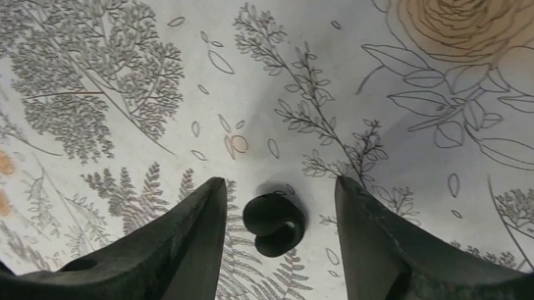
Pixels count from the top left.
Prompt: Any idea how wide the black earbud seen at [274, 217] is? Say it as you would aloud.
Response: twenty millimetres

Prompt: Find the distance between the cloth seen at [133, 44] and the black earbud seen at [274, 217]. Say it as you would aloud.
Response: eighty-four millimetres

